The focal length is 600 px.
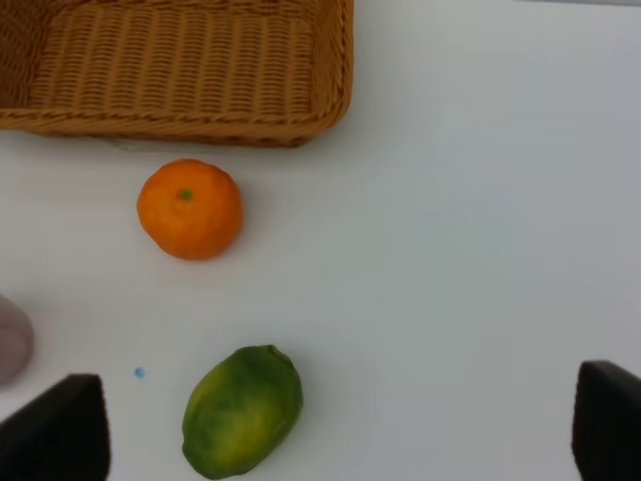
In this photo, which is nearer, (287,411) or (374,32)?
(287,411)

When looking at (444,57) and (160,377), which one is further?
(444,57)

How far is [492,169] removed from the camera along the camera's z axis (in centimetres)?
49.1

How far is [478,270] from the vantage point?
1.488 ft

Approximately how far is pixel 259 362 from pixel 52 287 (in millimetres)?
181

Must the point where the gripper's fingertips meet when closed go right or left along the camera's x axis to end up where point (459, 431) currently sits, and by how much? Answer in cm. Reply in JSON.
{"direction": "right", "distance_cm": 8.9}

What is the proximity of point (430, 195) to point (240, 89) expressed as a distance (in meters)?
0.182

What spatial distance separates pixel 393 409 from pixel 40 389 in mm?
239

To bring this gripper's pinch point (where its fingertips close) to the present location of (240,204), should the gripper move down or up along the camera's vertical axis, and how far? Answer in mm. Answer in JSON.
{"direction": "up", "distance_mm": 60}

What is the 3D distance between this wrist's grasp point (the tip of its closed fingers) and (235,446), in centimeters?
23.5

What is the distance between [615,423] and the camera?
0.338ft

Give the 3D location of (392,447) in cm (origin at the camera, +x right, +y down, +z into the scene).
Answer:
(4.8, 13.3, 40.1)

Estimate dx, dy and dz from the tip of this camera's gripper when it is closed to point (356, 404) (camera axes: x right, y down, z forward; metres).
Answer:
(0.020, 0.077, 0.292)

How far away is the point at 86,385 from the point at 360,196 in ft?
1.249

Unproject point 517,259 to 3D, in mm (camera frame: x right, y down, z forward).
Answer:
(150, 10, 458)

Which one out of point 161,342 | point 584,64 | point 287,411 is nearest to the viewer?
point 287,411

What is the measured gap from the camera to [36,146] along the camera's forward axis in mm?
491

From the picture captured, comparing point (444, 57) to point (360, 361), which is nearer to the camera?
point (360, 361)

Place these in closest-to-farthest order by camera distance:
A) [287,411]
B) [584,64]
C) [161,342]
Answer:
[287,411]
[161,342]
[584,64]

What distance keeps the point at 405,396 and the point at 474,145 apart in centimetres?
21.6

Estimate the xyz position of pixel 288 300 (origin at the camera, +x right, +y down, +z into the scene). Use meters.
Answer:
(-0.022, 0.040, 0.441)

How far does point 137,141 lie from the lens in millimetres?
495

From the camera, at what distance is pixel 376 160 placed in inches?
19.41

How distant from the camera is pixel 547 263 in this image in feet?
1.501

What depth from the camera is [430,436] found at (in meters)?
0.404

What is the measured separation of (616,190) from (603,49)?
14.8cm

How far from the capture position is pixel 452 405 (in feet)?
1.354
